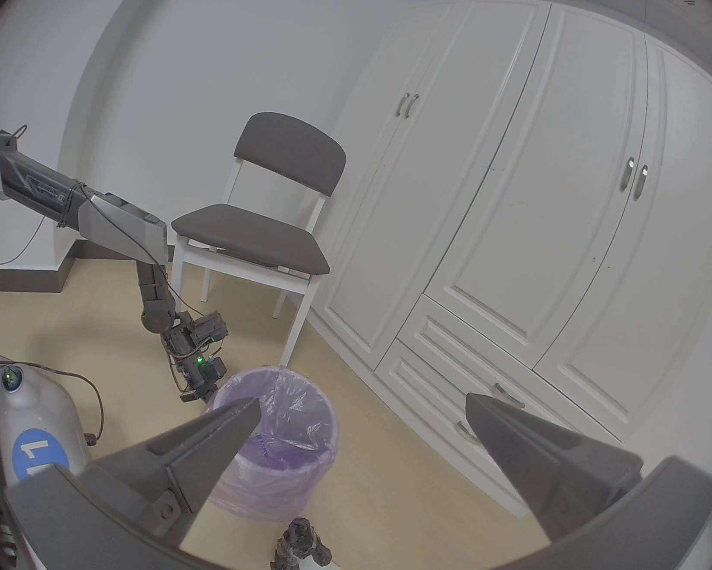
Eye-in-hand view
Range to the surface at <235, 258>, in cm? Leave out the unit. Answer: 48
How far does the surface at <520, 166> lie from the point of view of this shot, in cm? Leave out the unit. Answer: 51
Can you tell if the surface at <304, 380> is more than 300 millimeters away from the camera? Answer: Yes.
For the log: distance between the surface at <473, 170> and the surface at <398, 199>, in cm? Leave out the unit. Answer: 27
